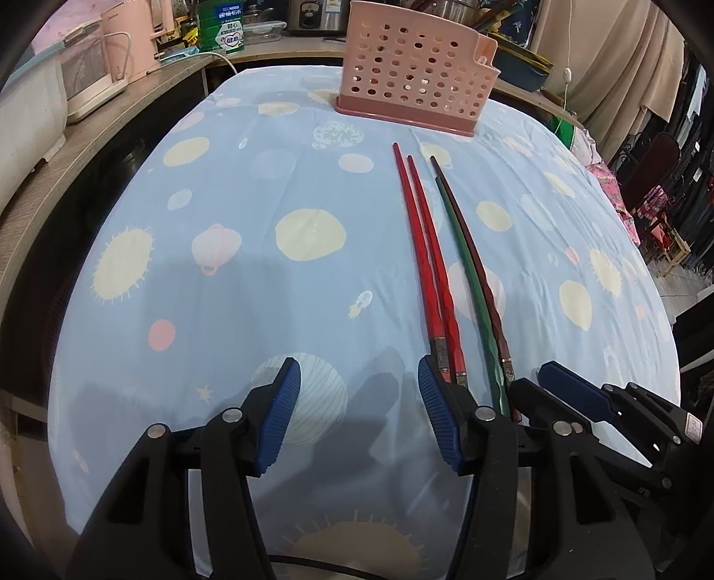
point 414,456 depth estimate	4.5 inches.
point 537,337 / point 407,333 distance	3.7 inches.
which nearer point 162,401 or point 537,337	Point 162,401.
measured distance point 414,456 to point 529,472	2.9 inches.
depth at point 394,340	5.7 inches.
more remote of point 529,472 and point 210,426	Point 529,472.
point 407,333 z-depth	5.8 inches.
